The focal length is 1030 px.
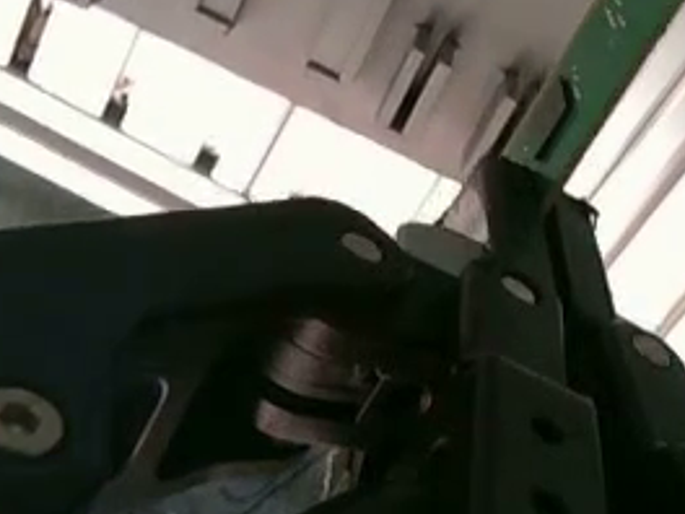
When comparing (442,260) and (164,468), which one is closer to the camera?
(164,468)

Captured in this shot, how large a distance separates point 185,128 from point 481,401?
337 millimetres

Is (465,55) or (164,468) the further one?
(465,55)

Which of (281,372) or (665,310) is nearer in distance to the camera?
(281,372)

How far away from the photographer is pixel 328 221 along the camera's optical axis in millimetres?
119

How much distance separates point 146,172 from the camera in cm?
42.9

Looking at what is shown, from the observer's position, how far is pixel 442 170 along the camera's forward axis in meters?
0.40

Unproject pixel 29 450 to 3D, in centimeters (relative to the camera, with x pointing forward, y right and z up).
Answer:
(7.5, -2.2, -1.4)

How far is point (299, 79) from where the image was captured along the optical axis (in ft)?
1.28

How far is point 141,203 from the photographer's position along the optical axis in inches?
17.18

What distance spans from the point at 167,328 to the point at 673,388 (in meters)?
0.06

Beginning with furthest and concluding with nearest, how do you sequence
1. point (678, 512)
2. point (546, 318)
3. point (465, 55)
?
point (465, 55) > point (546, 318) > point (678, 512)

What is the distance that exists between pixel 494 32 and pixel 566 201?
22.4 cm

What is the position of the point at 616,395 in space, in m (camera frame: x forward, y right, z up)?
(0.118, 0.032, -0.016)

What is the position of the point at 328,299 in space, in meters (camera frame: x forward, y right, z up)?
(0.109, -0.001, -0.005)

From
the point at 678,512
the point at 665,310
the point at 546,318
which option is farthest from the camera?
the point at 665,310

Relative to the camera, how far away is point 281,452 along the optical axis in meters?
0.11

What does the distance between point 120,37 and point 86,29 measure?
0.01 m

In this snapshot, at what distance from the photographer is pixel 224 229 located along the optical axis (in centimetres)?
10.9

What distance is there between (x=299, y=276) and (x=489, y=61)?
284 mm

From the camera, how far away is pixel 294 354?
112 mm

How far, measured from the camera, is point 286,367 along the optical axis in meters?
0.11

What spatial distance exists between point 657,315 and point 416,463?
0.35 m
